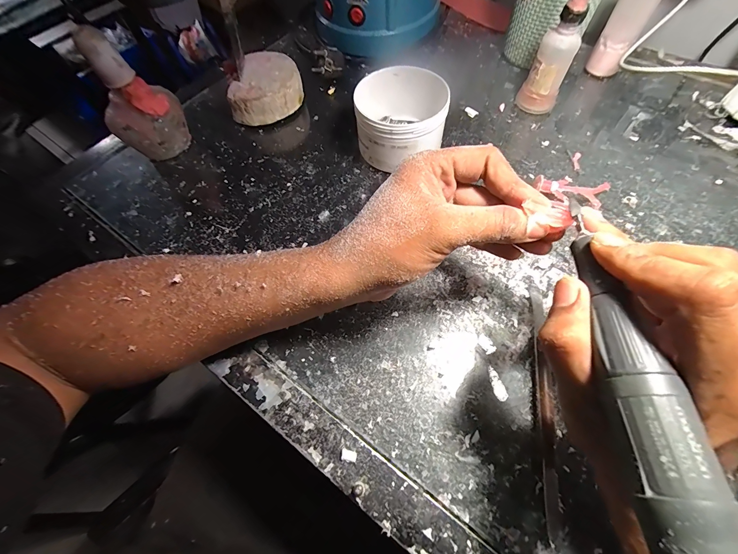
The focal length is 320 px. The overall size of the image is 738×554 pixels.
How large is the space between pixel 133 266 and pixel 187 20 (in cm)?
74.9

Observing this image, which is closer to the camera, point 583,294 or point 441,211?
point 583,294

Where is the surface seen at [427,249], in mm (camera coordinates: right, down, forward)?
(33, -15, 178)

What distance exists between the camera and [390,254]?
0.598 feet

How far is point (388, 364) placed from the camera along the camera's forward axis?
0.247m

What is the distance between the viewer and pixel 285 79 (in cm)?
35.4

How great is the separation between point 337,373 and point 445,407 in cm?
8.5

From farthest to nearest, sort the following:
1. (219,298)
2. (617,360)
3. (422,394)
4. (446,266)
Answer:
(446,266), (422,394), (219,298), (617,360)

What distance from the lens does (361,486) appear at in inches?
8.31

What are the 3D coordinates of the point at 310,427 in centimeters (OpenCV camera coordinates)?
(-4.3, 11.1, 23.2)

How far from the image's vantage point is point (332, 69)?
0.395 meters

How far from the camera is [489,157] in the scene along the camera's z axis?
192mm

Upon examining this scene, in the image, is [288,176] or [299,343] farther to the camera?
[288,176]

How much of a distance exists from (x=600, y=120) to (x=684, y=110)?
0.318 ft

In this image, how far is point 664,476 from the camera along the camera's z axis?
106mm

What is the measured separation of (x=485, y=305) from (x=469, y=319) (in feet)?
0.065

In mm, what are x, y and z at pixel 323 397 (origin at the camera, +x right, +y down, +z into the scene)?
(-35, 92, 239)

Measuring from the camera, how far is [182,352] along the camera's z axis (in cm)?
21.6

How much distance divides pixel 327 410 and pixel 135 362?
0.135 meters

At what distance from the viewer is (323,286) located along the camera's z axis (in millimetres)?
196

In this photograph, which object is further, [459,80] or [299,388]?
[459,80]

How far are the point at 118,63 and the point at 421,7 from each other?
36.4 cm

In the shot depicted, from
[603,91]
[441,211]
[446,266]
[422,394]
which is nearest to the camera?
[441,211]
